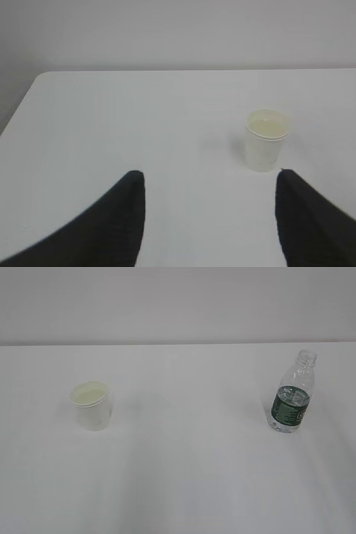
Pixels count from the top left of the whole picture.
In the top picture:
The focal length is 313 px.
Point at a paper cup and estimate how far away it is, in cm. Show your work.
Position in the image: (265, 139)
Opposite edges: (250, 168), (274, 110)
Span in the image = sqrt((274 - 250)**2 + (168 - 110)**2) = 63 px
Physical span ~ 10.2 cm
Distance from the camera = focal length * physical span / span in the image = 313 * 10.2 / 63 = 50.7 cm
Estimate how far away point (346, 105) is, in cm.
66.0
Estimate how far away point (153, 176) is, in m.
0.49
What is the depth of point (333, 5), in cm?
68.2
